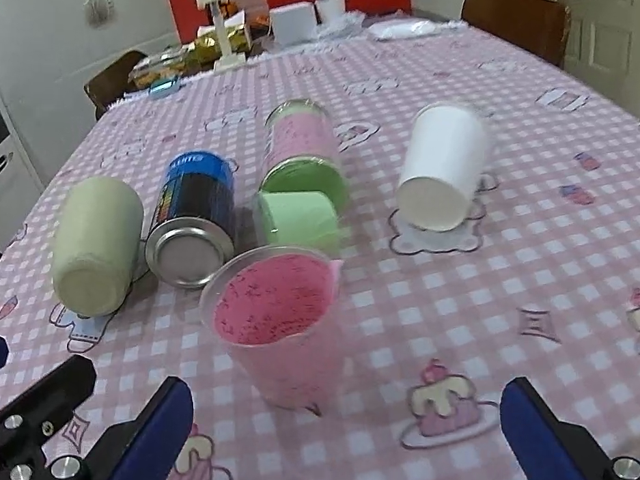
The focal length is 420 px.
**Question:** Of the green cup located at column 287, row 219 or the pale green roll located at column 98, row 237, which would a right-moving sweep hit last?
**Answer:** The green cup.

**Question:** With sorted(objs, key=lambda o: -o.x), would the pale green roll appear after or before a detection at the image's centre column?
**Answer:** After.

**Question:** In which direction, rightward or leftward from the camera, would a sideways sweep of the white paper cup located at column 447, row 151 bring it into contact with the green cup located at column 287, row 219?
**Answer:** Leftward.

**Question:** Suppose the white paper cup located at column 447, row 151 gets carried past the pink cup located at column 272, row 302 to its far side. Would it go left or right across the image?
**Answer:** Left.

